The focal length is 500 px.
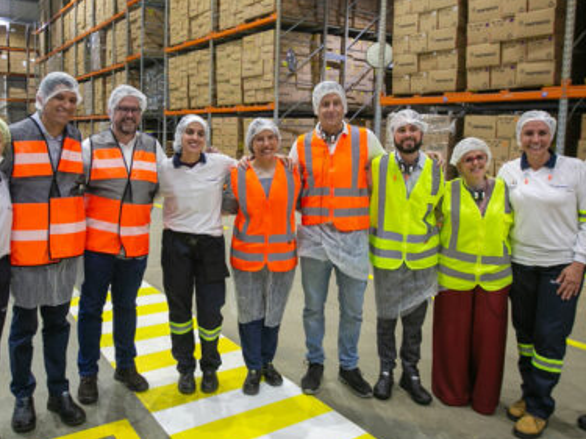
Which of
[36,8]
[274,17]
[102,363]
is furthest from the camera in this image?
[36,8]

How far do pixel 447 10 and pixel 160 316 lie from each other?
566 cm

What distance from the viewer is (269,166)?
3.36 m

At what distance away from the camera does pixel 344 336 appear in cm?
359

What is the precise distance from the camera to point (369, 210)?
3.51 meters

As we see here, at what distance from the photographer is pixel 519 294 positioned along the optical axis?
3271mm

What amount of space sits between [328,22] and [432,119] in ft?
12.3

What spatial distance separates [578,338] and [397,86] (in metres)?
4.51

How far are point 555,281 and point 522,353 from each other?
0.57 metres

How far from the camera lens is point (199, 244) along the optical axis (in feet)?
11.0

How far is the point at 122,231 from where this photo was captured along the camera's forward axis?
3125mm

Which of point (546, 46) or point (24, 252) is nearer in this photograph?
point (24, 252)

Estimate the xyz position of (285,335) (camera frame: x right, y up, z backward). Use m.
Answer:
(-0.08, -1.05, -4.66)

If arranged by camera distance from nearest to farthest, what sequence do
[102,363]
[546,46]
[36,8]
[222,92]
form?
[102,363] → [546,46] → [222,92] → [36,8]

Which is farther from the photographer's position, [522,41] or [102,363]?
[522,41]

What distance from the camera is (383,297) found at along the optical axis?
3.48 m

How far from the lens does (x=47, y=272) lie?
9.25 feet

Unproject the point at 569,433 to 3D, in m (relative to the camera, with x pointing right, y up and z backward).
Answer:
(1.66, -1.29, -3.25)

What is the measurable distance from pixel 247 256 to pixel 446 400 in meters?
1.63

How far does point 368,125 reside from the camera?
37.4 ft

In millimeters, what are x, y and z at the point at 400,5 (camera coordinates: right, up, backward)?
(1639, 3300, -7748)

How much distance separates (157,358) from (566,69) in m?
5.64

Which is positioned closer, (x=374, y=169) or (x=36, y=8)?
(x=374, y=169)
